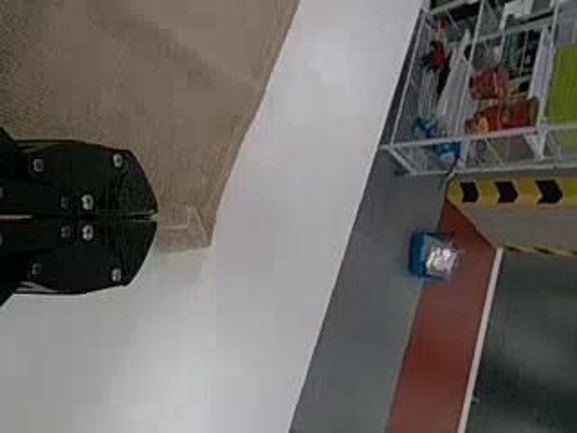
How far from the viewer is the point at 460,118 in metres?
1.481

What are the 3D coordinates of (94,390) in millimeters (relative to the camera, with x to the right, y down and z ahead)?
(-122, 109, 244)

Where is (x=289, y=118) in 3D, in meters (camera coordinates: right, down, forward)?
(0.001, -0.086, 0.344)

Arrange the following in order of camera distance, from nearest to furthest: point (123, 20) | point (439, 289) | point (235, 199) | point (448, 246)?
point (123, 20) < point (235, 199) < point (448, 246) < point (439, 289)

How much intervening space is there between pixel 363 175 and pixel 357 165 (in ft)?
0.046

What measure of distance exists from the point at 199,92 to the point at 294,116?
0.323ft

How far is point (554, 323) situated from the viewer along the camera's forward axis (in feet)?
12.000

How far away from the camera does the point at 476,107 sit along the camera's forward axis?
153.3 cm

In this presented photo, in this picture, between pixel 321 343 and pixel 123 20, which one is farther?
pixel 321 343

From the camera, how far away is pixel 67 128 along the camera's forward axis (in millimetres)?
225

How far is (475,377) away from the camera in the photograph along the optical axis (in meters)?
2.533

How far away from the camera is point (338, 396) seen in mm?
1638

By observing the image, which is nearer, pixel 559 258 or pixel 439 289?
pixel 439 289

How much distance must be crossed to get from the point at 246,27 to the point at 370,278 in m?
1.579

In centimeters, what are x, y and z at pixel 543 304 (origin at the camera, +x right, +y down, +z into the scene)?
(225.0, 77.2, 343.6)

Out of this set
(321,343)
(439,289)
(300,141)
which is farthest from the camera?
(439,289)

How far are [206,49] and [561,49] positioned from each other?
5.046 ft

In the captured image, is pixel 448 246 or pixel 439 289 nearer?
pixel 448 246

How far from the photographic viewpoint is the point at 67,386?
23.4 centimetres

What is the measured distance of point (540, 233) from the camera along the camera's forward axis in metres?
2.200

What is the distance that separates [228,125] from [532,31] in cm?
210.6

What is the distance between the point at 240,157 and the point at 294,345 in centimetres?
17.5

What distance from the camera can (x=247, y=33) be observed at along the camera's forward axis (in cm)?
30.4
